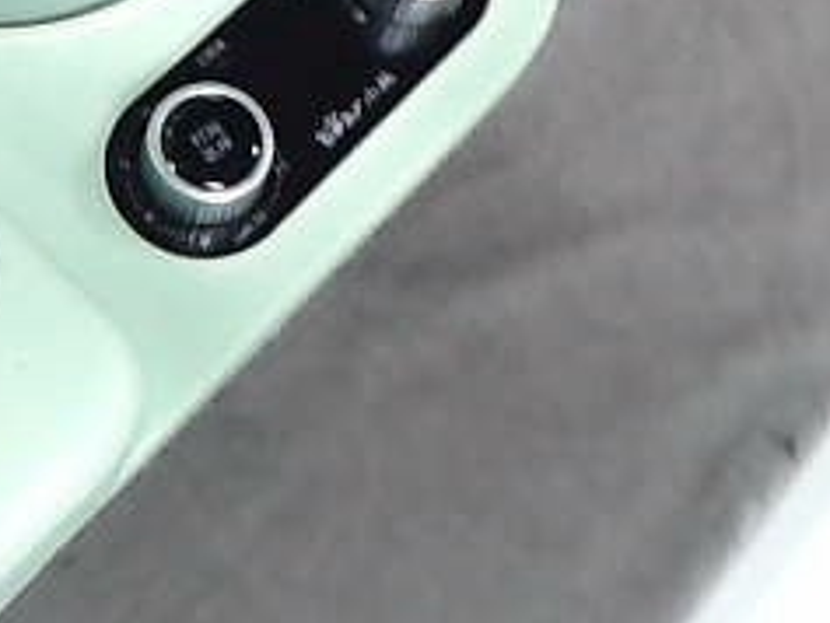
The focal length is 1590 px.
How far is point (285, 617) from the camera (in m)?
0.445
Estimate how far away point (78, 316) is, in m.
0.371
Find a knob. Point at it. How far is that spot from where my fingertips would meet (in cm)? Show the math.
Where the fingertips would meet: pixel (375, 590), depth ≈ 12.3 cm
Knob: pixel (208, 145), depth ≈ 40.3 cm
Forward = object depth − fingertip depth = 40.3 − 12.3 = 28.0 cm
Right of the fingertips ≈ -4.0 cm
Down from the fingertips ≈ -4.6 cm
Total distance = √(forward² + right² + down²) = √(28.0² + (-4.0)² + (-4.6)²) = 28.7 cm
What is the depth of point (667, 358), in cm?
49.2
